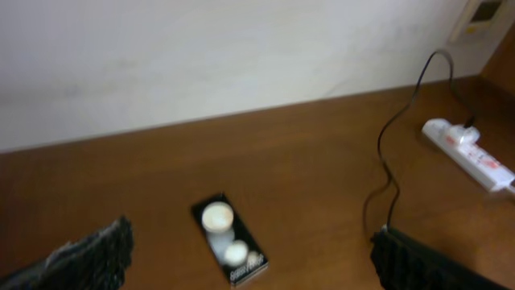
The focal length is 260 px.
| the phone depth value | 43.1 cm |
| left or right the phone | left |
